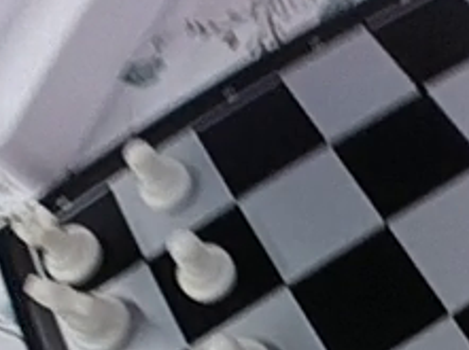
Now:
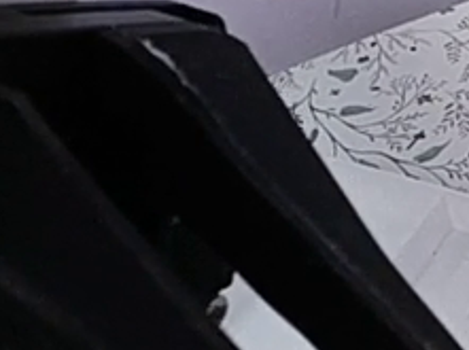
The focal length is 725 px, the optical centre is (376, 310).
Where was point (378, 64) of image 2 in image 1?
out of view
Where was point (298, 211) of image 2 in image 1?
moved
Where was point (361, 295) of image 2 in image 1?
moved
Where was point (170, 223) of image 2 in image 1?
moved
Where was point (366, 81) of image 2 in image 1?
out of view
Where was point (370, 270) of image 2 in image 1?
moved
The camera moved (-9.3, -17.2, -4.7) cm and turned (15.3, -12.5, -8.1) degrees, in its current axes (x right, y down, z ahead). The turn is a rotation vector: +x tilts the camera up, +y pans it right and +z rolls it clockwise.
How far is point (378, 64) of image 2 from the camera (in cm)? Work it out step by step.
Match in image 1: out of view, so can't triangulate
Depth ≈ 62.6 cm
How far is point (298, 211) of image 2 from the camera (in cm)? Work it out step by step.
Match in image 1: it moved, so can't triangulate
Depth ≈ 7.5 cm
